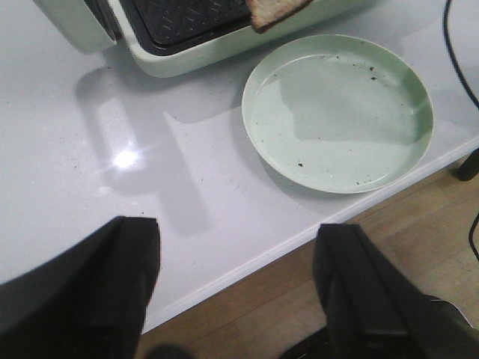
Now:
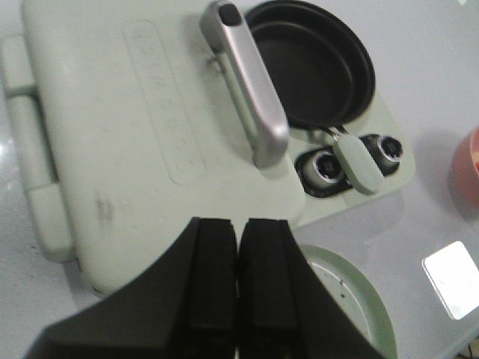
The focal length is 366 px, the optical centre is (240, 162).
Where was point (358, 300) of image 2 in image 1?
[388, 72]
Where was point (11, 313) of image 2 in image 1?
[96, 103]
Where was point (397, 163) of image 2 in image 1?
out of view
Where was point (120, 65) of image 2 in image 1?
out of view
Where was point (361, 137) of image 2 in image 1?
out of view
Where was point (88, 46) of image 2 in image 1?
out of view
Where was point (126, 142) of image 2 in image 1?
out of view
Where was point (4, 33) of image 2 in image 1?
out of view
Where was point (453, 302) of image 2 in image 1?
out of view
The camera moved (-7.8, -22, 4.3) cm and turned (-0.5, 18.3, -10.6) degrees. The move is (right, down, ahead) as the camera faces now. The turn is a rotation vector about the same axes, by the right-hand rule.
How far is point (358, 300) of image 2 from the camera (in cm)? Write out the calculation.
Match in image 1: (388, 72)
Lens distortion: small
With the camera's turn undone = (388, 72) rotated by (0.5, -18.3, 10.6) degrees = (277, 92)
Disparity in y = 92 - 300 = -208 px
Pixels from centre = 92 - 162 = -70 px
Depth = (focal length · move down - pixels from centre · move ahead) / disparity = (366 · (-22) - (-70) · 4.3) / (-208) = (-8052 - (-301)) / (-208) = -7751 / (-208) = 37.3 cm
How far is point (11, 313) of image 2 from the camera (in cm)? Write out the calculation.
Match in image 1: (96, 103)
Lens distortion: small
With the camera's turn undone = (96, 103) rotated by (0.5, -18.3, 10.6) degrees = (-46, 44)
Disparity in y = 44 - 313 = -269 px
Pixels from centre = 44 - 162 = -118 px
Depth = (focal length · move down - pixels from centre · move ahead) / disparity = (366 · (-22) - (-118) · 4.3) / (-269) = (-8052 - (-507.4)) / (-269) = -7544.6 / (-269) = 28.0 cm
